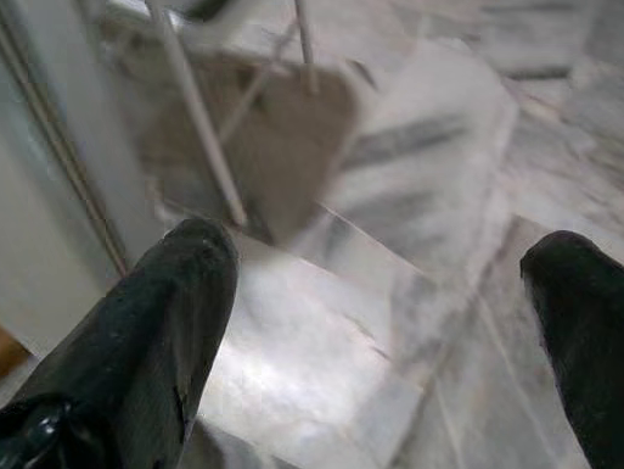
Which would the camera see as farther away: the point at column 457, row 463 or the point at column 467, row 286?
The farther one is the point at column 467, row 286.
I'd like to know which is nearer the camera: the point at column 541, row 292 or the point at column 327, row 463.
The nearer one is the point at column 541, row 292.
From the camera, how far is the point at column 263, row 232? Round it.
36 inches from the camera.
